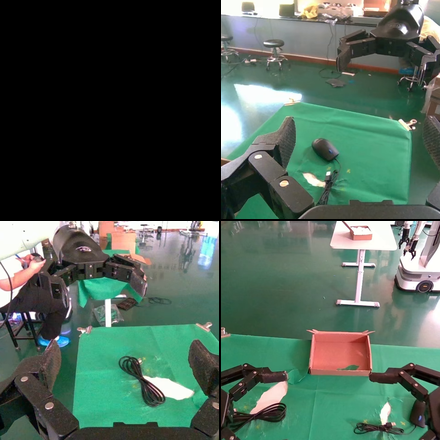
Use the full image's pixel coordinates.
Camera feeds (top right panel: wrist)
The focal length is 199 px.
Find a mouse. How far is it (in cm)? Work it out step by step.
Location: (325, 149)
Edge pixels: (315, 139), (334, 159)
Size in the image = sqrt((334 - 315)^2 + (159 - 139)^2) = 28 px
Physical size: about 9.5 cm
Depth = focal length * physical size / size in the image = 199 * 9.5 / 28 = 67.5 cm
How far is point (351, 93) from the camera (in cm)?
294.1
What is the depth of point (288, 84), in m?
3.20
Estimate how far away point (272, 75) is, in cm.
349.5
